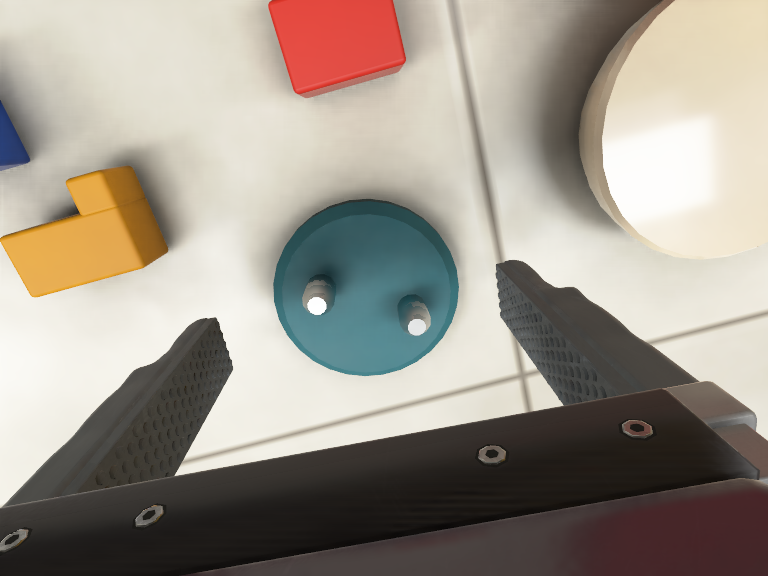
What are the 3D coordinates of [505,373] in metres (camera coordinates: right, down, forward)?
(0.066, 0.047, 0.252)

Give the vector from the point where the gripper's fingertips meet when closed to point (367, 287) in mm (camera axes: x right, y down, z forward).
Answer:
(1, -12, 33)

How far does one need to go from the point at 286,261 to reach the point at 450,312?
82 mm

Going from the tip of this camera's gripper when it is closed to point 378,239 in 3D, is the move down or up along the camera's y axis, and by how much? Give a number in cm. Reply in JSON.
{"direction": "up", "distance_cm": 3.4}

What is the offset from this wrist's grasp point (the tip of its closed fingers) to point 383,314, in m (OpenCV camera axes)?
(0.009, 0.001, 0.038)

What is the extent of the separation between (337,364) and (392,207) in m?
0.082

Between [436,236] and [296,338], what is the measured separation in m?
0.084

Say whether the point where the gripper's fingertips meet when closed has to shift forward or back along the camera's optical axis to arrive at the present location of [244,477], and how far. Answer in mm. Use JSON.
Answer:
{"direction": "back", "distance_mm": 114}

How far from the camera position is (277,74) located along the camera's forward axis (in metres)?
0.198

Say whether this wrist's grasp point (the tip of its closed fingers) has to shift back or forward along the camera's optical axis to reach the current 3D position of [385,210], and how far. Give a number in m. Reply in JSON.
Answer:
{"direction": "forward", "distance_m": 0.023}

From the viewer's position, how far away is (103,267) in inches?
7.63

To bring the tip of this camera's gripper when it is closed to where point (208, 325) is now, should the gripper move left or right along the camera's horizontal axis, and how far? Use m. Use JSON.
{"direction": "left", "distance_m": 0.057}

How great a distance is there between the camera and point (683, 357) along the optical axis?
0.253 m

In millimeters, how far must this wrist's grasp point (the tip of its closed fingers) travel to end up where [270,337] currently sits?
74

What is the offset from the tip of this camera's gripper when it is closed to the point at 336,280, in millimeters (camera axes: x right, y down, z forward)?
(-13, -15, 31)

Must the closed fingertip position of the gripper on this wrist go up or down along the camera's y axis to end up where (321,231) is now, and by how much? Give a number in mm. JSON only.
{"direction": "up", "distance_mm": 37}

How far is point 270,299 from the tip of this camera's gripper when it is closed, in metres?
0.067

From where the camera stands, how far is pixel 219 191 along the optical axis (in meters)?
0.213

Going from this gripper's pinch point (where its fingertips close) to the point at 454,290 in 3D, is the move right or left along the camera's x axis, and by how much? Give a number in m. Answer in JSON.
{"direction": "right", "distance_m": 0.043}

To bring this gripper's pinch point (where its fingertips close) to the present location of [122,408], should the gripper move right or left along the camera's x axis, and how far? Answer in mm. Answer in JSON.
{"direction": "left", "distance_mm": 60}
